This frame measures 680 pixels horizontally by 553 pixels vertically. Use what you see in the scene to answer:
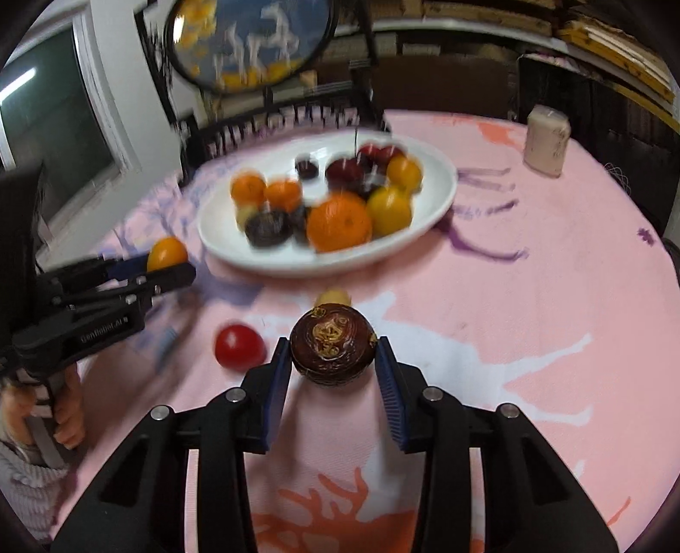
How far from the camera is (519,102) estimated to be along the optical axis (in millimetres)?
653

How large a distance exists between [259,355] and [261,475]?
7.3cm

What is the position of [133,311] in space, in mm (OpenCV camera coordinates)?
(-104, 17, 102)

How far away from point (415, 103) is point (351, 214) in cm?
103.6

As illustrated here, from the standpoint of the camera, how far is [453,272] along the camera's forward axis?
180 mm

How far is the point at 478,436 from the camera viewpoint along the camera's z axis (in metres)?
0.06

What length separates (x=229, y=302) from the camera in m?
0.20

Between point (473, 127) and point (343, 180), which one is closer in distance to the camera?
point (343, 180)

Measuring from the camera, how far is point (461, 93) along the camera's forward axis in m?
0.78

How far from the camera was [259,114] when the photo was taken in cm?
40.0

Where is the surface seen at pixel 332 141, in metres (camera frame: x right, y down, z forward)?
(-0.009, -0.185, 0.329)

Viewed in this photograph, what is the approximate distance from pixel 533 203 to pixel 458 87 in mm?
903

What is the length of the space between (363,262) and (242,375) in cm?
10.6

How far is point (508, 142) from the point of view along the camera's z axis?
0.34 meters

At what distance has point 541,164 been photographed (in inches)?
10.10

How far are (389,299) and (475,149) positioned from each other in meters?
0.31

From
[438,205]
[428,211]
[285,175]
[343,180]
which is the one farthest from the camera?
[285,175]

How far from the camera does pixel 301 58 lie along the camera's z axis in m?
0.34

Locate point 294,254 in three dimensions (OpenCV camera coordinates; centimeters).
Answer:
(-3.7, -1.8, 21.0)

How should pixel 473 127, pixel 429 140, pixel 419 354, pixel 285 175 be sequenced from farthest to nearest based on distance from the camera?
1. pixel 473 127
2. pixel 429 140
3. pixel 285 175
4. pixel 419 354

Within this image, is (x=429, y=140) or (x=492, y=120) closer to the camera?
(x=429, y=140)

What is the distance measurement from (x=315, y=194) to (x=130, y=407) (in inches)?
10.76

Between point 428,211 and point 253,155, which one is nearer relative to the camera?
point 428,211
